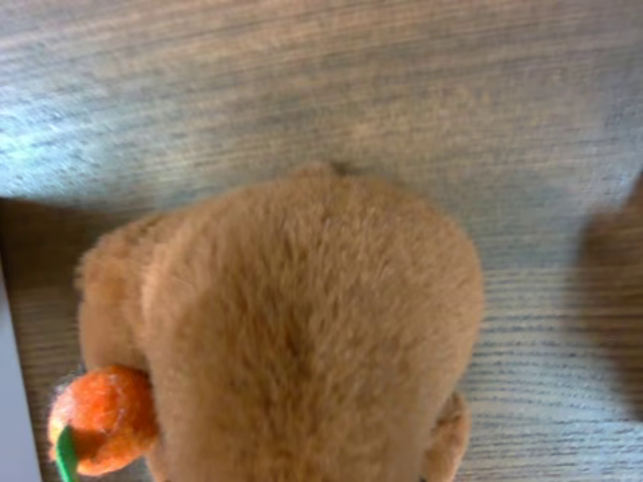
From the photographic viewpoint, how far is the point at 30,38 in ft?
0.405

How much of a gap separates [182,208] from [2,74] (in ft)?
0.228

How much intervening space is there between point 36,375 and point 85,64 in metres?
0.103

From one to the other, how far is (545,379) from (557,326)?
0.67 inches

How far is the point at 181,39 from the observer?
4.79 inches

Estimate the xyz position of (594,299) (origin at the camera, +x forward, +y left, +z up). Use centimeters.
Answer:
(12.8, -7.8, -1.7)

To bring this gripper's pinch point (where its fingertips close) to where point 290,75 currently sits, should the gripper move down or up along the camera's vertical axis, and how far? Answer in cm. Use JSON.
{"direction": "up", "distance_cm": 8.1}

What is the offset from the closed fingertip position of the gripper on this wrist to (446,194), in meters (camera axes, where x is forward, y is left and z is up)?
(0.030, -0.041, 0.048)

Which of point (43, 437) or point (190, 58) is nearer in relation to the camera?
point (190, 58)

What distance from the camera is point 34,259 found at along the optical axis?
0.135 m

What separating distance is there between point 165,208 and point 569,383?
5.20 inches

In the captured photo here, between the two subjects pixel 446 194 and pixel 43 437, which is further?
pixel 43 437

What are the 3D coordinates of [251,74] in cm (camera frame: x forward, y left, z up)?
(12.2, 2.0, 4.7)

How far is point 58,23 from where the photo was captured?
122 millimetres

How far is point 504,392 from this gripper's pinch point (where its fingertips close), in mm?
73

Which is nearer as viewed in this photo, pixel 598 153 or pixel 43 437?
pixel 598 153

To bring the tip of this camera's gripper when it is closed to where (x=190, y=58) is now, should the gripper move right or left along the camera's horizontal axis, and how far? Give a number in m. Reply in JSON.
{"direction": "left", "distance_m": 0.032}

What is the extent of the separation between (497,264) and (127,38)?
125 millimetres

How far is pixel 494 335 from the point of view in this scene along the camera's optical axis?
131 mm

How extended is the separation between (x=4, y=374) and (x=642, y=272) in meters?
0.194

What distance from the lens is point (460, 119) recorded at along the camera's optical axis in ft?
0.399

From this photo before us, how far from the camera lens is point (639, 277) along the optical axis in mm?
126

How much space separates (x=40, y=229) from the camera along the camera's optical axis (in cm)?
13.3

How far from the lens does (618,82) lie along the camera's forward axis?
0.118 metres

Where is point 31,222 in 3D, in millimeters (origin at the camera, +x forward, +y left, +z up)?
(133, 93, 6)
